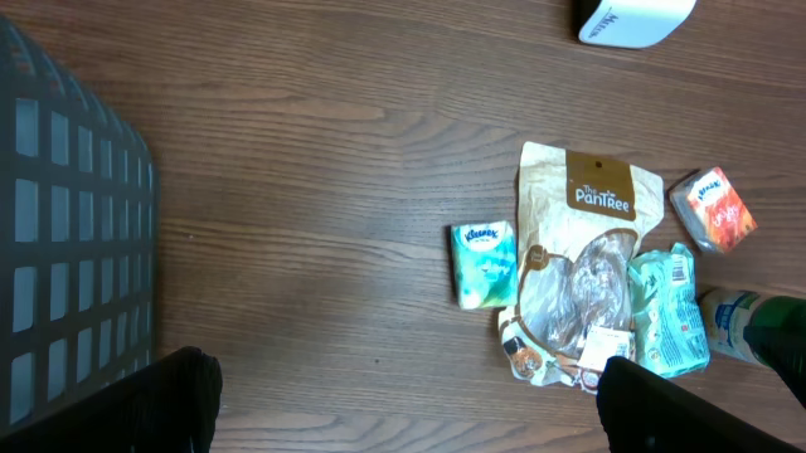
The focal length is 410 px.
**Question:** If the gripper slid straight sideways into the white barcode scanner, which side of the white barcode scanner, as the camera sees it, would take the hit, right or left?
A: left B: right
**Answer:** A

**Question:** To approach the teal packet at (673, 354), should a gripper at the image's centre head left or right in the picture?
A: right B: left
**Answer:** A

**Question:** With y growing downward, would a filter keeping objects whose y is greater than the y of the teal packet at (673, 354) keep the white barcode scanner?
A: yes B: no
**Answer:** B

**Question:** Dragging the white barcode scanner to the right in the image: away from the centre or toward the centre?
A: away from the centre B: toward the centre
**Answer:** A

